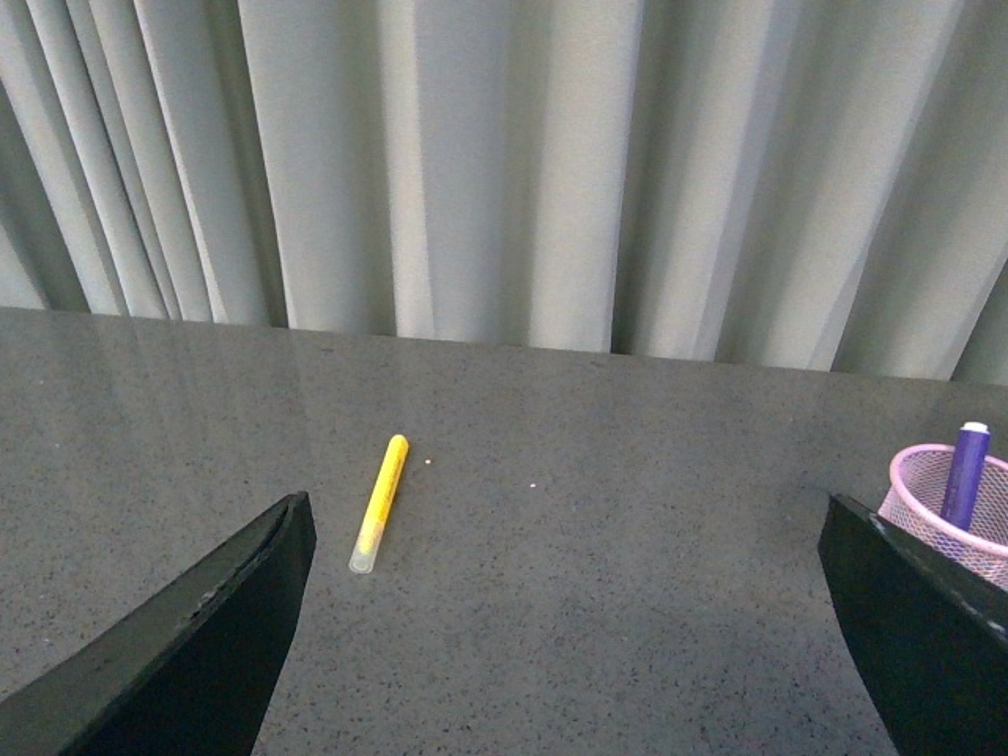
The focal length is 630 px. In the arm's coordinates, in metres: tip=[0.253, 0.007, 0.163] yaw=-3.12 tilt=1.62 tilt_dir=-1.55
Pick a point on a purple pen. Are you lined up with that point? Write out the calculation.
Purple pen: at (974, 437)
Going straight down, the gripper lands: below the image
Offset right in the image ≈ 0.275 m
Offset up in the image ≈ 0.232 m
Image right, in the arm's axes = (cos(yaw), sin(yaw)) = (cos(-3.12), sin(-3.12)) = (-1.000, -0.022)
Image up, in the arm's axes = (-sin(yaw), cos(yaw)) = (0.022, -1.000)
Move = offset right * image right + offset up * image up = 0.275 * (-1.000, -0.022) + 0.232 * (0.022, -1.000) = (-0.270, -0.238) m
Target = tip + move = (0.253, 0.007) + (-0.270, -0.238) = (-0.017, -0.231) m
Distance to move = sqrt((-0.270)^2 + (-0.238)^2) = 0.360 m
Lined up (within 0.02 m)? 0.360 >= 0.02, so no
